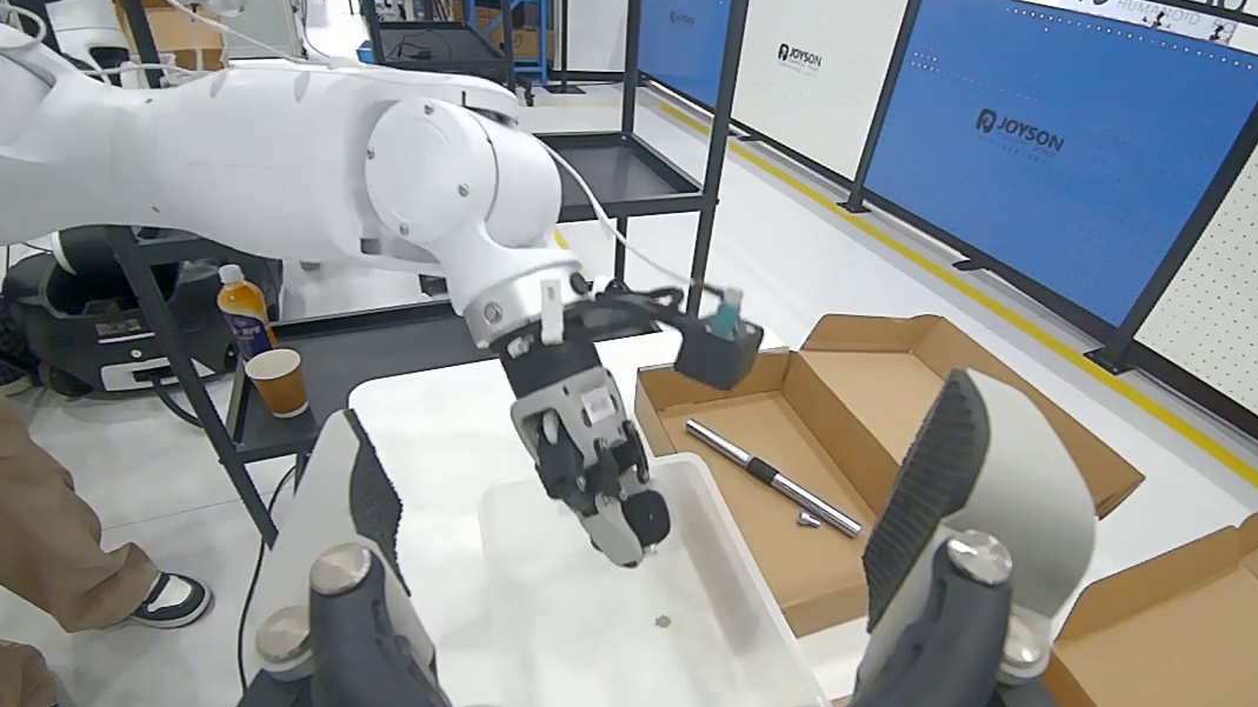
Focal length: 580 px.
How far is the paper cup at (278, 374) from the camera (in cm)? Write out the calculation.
Real span ≈ 9.9 cm
Endpoints: (264, 351), (302, 411)
Apparent span = √((302 - 264)² + (411 - 351)²) = 71 px
Distance = focal length · real span / apparent span = 580 · 9.9 / 71 = 80.9 cm
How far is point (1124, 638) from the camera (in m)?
0.41
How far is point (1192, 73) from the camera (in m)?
1.48
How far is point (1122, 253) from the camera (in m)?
1.71
